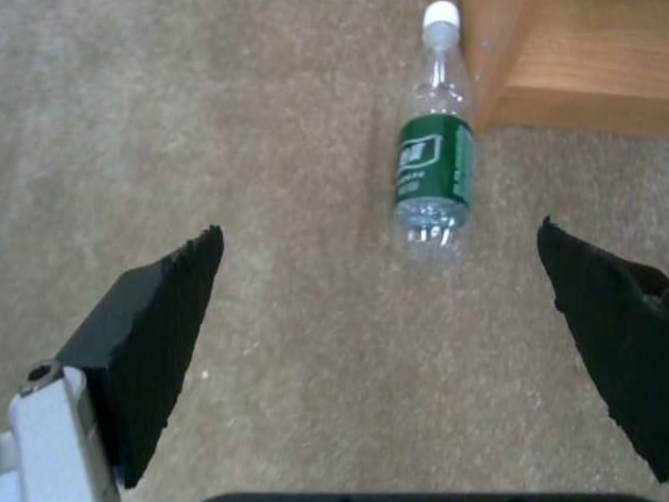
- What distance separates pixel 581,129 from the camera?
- 35.8 cm.
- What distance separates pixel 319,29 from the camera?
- 39.7 cm.
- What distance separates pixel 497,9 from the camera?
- 28.5 cm.
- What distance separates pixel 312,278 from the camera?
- 35.6 cm.
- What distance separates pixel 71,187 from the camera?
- 38.2 cm.
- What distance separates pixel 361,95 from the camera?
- 38.3 cm.
